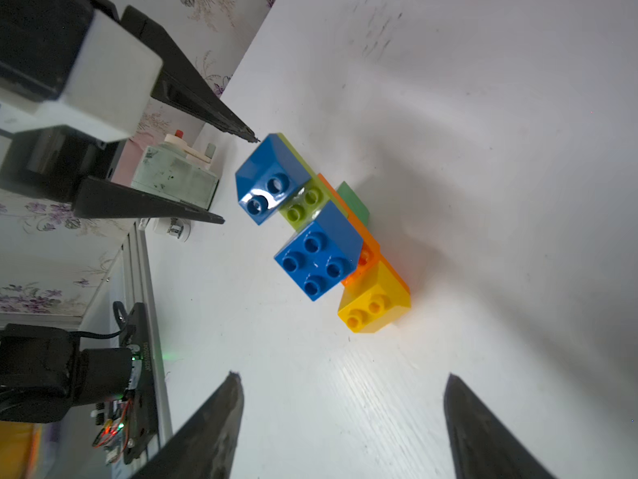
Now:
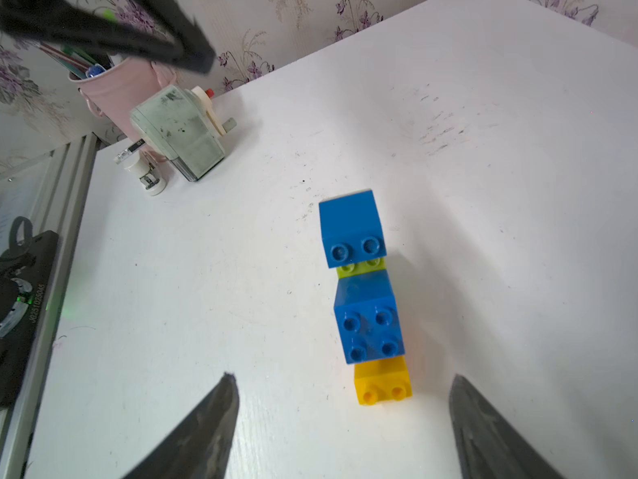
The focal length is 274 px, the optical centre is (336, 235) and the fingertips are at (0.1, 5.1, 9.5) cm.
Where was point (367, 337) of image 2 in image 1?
[312, 268]
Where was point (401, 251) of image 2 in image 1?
[374, 174]
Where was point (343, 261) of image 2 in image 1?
[262, 213]
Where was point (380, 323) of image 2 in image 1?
[315, 251]
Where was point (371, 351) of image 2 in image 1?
[321, 279]
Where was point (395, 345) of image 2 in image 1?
[337, 265]
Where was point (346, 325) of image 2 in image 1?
[289, 267]
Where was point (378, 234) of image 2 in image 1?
[282, 171]
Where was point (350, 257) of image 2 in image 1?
[264, 206]
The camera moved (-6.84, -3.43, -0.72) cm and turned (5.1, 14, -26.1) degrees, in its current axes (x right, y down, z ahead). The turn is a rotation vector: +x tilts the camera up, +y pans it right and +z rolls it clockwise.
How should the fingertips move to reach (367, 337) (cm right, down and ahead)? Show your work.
In image 1: (312, 268)
Lens distortion: small
Corrected for the turn = (312, 268) rotated by (-5.1, -14, 26.1) degrees = (224, 264)
Shift in x = 224 - 367 = -143 px
Pixels from centre = 224 - 336 = -112 px
Depth = (focal length * move right - pixels from centre * move ahead) / shift = (274 * (-6.84) - (-112) * (-0.72)) / (-143) = (-1874.16 - 80.64) / (-143) = -1954.8 / (-143) = 13.7 cm
Right of the camera ~ 1.5 cm
Down from the camera ~ 4.7 cm
Offset = (right, down, depth) - fingertips = (1.5, 4.7, 13.7) - (0.1, 5.1, 9.5) = (1.4, -0.4, 4.2) cm
Would closing now pinch that exact spot? no
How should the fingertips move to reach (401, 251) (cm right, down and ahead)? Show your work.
In image 1: (374, 174)
Lens distortion: small
Corrected for the turn = (374, 174) rotated by (-5.1, -14, 26.1) degrees = (326, 207)
Shift in x = 326 - 401 = -75 px
Pixels from centre = 326 - 336 = -10 px
Depth = (focal length * move right - pixels from centre * move ahead) / shift = (274 * (-6.84) - (-10) * (-0.72)) / (-75) = (-1874.16 - 7.2) / (-75) = -1881.36 / (-75) = 25.1 cm
Right of the camera = (x - centre x) * depth / focal length = (401 - 336) * 25.1 / 274 = 6.0 cm
Down from the camera = (y - centre y) * depth / focal length = (251 - 235) * 25.1 / 274 = 1.5 cm
Offset = (right, down, depth) - fingertips = (6.0, 1.5, 25.1) - (0.1, 5.1, 9.5) = (5.9, -3.6, 15.6) cm
Would closing now pinch that exact spot? no
